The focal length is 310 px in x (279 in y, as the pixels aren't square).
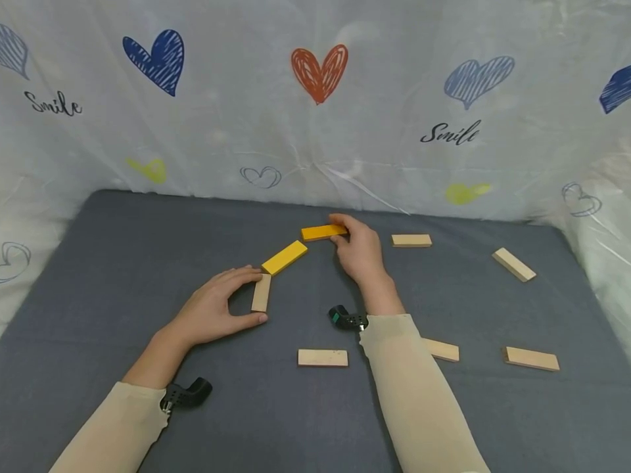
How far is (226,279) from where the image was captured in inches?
19.44

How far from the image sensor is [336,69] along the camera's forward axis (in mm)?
402

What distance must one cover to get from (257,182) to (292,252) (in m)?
0.171

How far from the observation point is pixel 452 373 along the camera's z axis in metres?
0.497

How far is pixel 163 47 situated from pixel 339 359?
1.697 ft

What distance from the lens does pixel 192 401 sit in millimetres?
420

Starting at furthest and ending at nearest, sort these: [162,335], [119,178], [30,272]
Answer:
1. [119,178]
2. [30,272]
3. [162,335]

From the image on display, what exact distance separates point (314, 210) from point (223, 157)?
0.235 meters

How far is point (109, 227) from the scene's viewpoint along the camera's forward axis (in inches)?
23.13

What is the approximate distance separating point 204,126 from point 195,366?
0.412 meters

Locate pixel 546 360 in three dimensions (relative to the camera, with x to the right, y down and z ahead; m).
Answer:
(0.353, 0.210, 0.510)

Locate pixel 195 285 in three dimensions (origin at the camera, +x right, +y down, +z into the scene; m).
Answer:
(-0.213, 0.096, 0.538)

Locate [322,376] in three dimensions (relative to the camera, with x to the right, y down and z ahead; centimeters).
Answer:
(1.1, 23.3, 47.0)

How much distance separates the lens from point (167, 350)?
0.422 metres

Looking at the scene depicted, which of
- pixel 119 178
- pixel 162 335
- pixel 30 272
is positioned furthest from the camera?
pixel 119 178

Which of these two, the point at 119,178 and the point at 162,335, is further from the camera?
the point at 119,178

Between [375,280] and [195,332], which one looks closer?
[195,332]

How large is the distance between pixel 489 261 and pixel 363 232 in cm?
26.7

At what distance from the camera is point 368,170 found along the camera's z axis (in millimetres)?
567

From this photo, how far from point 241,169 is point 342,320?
351 millimetres

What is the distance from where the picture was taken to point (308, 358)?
475 mm

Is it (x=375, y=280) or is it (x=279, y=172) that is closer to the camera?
(x=375, y=280)

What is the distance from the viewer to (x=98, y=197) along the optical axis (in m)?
0.631
